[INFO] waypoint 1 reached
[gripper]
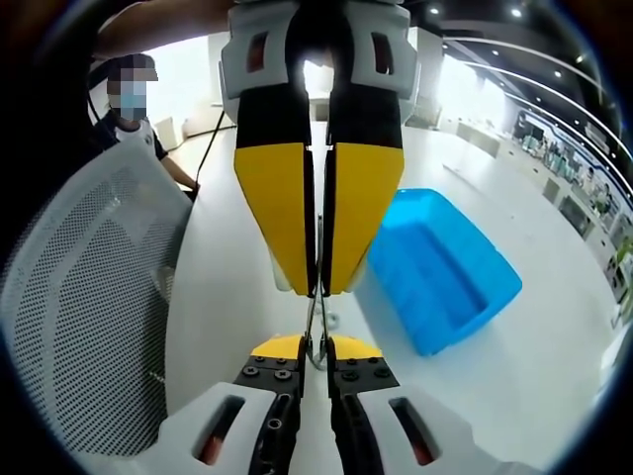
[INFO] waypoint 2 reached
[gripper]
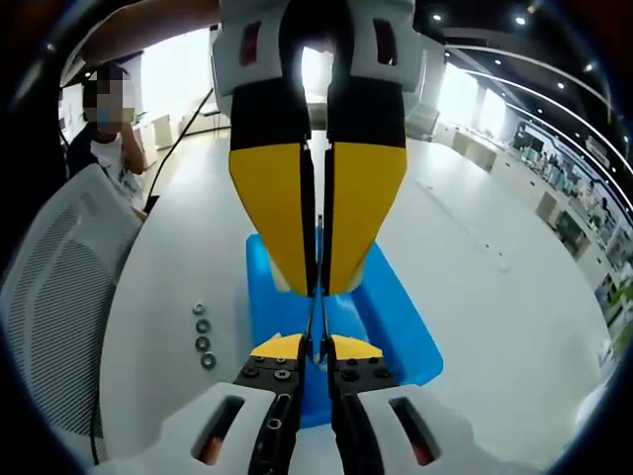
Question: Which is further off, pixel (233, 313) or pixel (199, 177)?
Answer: pixel (199, 177)

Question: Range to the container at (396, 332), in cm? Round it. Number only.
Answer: 16

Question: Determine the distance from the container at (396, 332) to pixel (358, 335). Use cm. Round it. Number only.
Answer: 4

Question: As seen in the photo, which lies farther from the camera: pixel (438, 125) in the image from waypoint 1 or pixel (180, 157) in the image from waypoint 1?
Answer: pixel (180, 157) in the image from waypoint 1

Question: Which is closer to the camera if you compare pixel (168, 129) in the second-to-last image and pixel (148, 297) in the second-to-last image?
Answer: pixel (148, 297) in the second-to-last image

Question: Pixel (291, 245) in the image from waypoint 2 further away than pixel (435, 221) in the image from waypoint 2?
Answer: No.

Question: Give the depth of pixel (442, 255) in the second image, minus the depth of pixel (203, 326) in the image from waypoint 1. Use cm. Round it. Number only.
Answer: 11

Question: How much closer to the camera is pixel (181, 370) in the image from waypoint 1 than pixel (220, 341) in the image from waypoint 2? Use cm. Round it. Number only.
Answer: 4

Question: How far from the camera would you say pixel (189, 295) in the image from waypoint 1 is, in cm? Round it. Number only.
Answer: 17

